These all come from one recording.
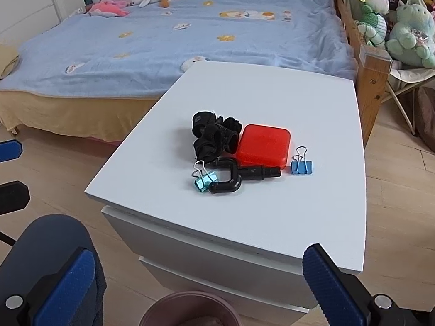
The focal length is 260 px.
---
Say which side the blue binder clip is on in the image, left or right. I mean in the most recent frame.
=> right
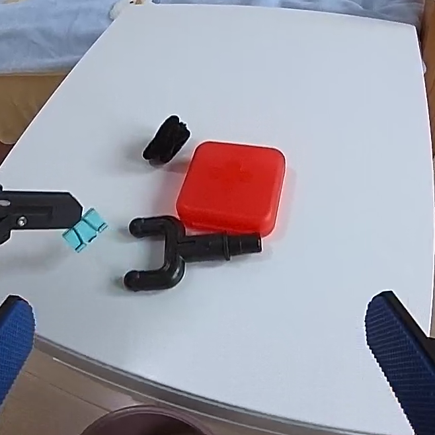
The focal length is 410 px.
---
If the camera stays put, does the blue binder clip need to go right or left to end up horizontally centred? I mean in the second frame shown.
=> right
